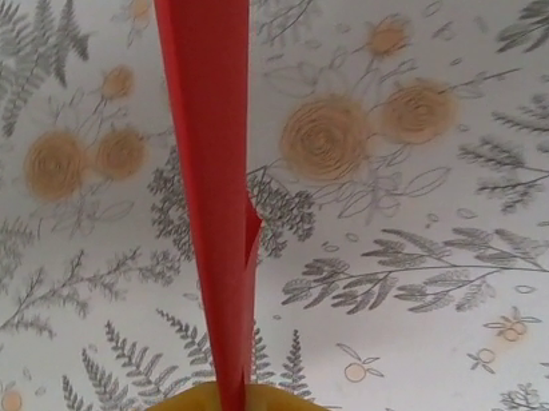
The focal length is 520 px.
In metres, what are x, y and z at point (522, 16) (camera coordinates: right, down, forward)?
(0.105, -0.080, 0.232)

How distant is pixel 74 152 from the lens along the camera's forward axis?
27.6 centimetres

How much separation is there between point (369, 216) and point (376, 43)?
3.17 inches

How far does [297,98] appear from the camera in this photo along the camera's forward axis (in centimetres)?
25.0

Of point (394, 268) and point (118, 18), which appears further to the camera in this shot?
point (118, 18)

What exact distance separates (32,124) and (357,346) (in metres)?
0.212

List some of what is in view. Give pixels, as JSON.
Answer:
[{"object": "paper plane", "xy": [209, 140]}]

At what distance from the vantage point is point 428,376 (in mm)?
218

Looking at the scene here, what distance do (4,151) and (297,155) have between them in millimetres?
171

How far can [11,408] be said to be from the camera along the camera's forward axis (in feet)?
0.856

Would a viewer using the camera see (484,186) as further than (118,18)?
No

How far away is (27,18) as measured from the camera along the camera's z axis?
0.979 feet

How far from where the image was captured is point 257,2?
26.4 cm

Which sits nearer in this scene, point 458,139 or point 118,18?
point 458,139

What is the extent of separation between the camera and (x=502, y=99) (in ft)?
0.750

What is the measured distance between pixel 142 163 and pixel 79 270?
0.065 m

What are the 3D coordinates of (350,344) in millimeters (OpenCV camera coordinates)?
(33, 60, 227)

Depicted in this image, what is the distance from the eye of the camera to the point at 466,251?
222mm
